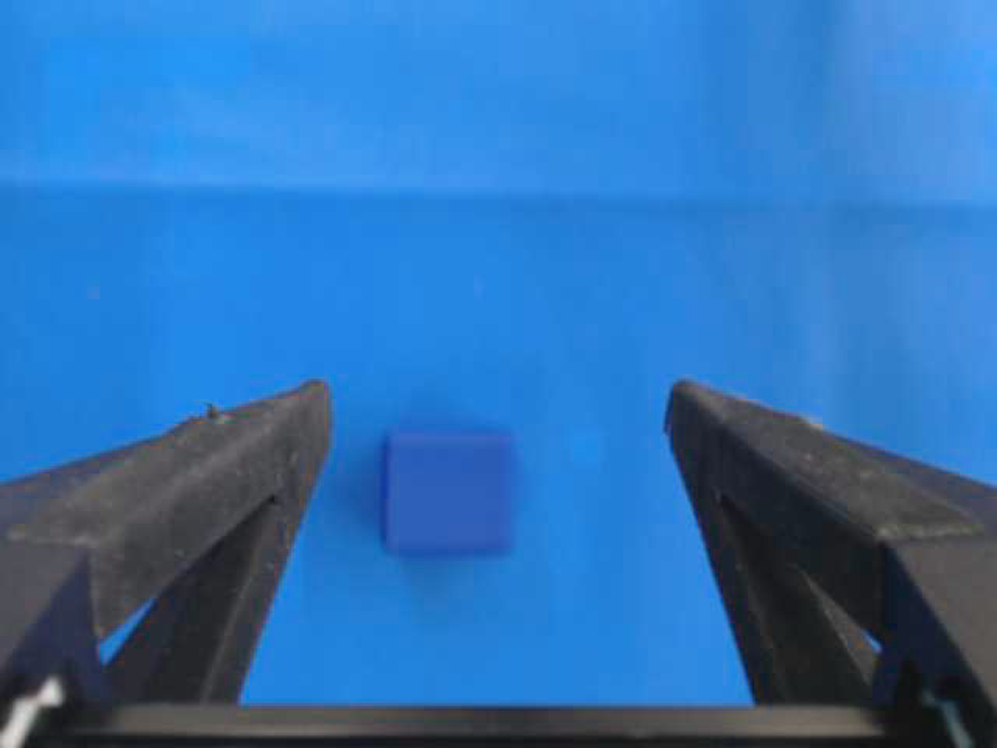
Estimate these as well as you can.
Is the blue block's width under 2cm?
No
Which is closer to the camera if you compare the tabletop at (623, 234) and the blue block?
blue block
